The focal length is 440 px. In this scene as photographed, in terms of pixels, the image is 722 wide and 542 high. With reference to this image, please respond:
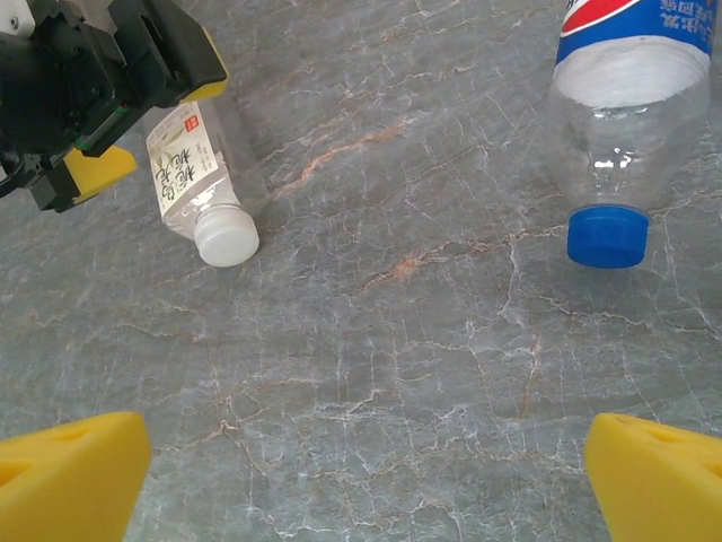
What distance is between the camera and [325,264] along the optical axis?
0.934 ft

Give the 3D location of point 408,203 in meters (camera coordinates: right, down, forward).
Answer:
(0.027, -0.039, 0.273)

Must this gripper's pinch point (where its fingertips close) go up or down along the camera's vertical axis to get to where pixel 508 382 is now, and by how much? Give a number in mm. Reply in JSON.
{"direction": "down", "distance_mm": 21}

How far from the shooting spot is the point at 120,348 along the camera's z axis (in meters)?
0.344

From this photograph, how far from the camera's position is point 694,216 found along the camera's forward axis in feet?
0.665

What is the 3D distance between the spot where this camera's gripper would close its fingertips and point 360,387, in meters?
0.156

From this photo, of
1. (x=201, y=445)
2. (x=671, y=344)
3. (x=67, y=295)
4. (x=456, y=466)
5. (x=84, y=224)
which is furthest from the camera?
(x=84, y=224)

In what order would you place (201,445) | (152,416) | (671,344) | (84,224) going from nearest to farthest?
(671,344) < (201,445) < (152,416) < (84,224)

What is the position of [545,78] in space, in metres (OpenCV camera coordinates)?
(0.107, -0.113, 0.261)

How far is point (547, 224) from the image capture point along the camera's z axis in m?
0.231

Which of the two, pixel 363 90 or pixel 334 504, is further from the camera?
pixel 363 90

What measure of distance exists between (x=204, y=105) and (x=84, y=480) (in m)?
0.301

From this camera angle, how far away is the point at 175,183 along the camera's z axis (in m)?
0.302

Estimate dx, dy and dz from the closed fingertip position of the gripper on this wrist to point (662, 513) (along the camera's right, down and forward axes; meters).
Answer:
(0.048, 0.005, -0.022)

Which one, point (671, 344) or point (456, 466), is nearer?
point (671, 344)

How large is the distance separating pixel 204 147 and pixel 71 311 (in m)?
0.213

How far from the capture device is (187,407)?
29.4 centimetres

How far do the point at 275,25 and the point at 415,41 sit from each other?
0.510 feet

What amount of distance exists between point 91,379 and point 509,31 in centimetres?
39.8

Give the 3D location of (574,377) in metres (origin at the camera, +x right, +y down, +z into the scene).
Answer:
(0.096, 0.051, 0.202)

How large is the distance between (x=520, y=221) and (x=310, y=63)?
0.227 metres

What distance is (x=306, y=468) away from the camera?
243 millimetres

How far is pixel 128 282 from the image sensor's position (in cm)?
36.7

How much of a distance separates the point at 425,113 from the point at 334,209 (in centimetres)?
8.8

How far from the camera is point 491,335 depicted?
0.225 m

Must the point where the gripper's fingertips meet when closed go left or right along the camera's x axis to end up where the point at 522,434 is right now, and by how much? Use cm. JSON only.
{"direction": "right", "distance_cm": 7.3}
